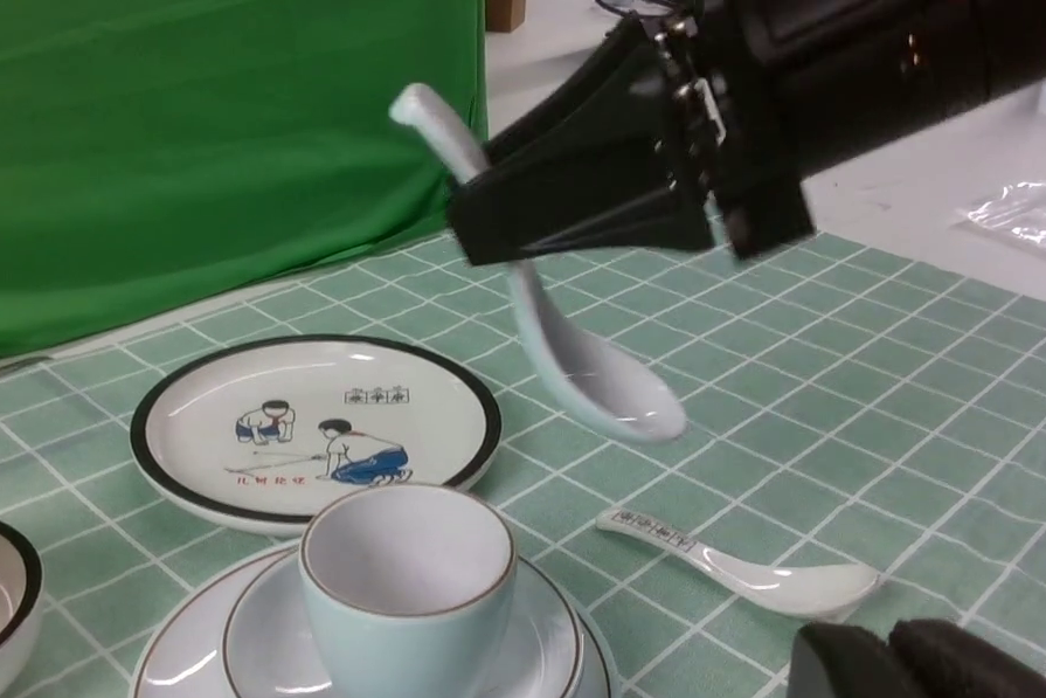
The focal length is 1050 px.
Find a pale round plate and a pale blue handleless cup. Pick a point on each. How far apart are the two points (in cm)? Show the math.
Pale round plate: at (298, 419), depth ≈ 58.4 cm
Pale blue handleless cup: at (407, 545), depth ≈ 38.8 cm
Difference across the image ≈ 8.7 cm
Depth difference = 58.4 − 38.8 = 19.6 cm
Total distance = √(difference across the image² + depth difference²) = √(8.7² + 19.6²) = 21.4 cm
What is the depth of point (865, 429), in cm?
61.3
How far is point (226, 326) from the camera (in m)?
0.69
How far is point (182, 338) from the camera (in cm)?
67.1
